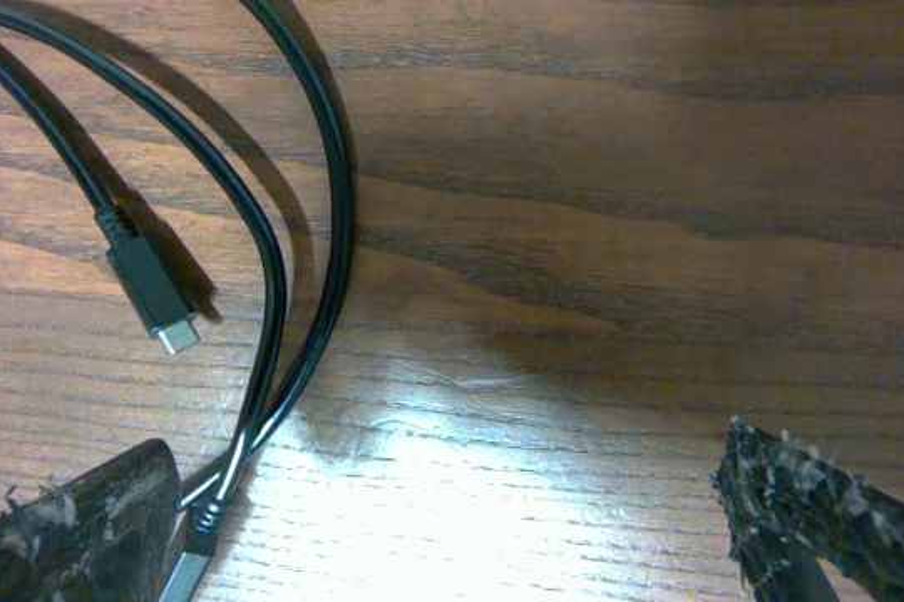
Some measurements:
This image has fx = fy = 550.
Give the straight-line distance between the black plug located at <163, 306> and the tool tip. Give it in centimetres. Tell me briefly. Answer: Approximately 7.5 cm.
